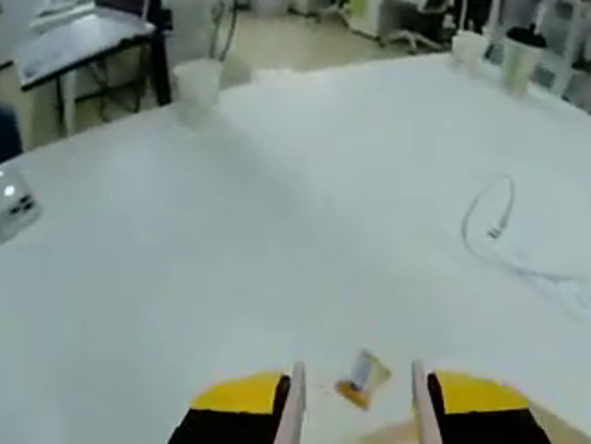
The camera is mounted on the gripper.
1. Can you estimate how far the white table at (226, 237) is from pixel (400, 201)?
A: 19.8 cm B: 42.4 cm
A
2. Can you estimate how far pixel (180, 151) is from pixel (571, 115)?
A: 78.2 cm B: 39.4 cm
A
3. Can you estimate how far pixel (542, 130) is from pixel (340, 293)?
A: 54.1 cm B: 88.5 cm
A
